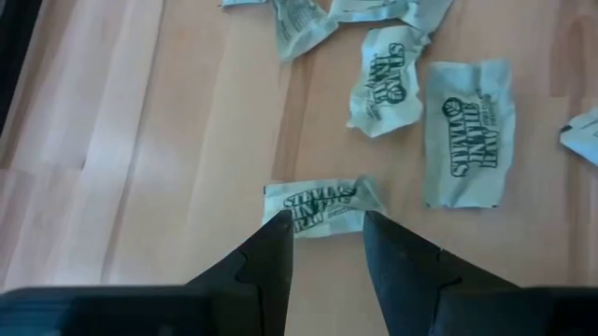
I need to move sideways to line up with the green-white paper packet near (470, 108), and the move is 5.5 cm to the right.
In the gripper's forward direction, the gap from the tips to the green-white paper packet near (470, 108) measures 2.1 cm.
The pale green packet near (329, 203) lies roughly 1.6 cm from the fingertips.
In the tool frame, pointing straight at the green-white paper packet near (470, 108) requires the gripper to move up.
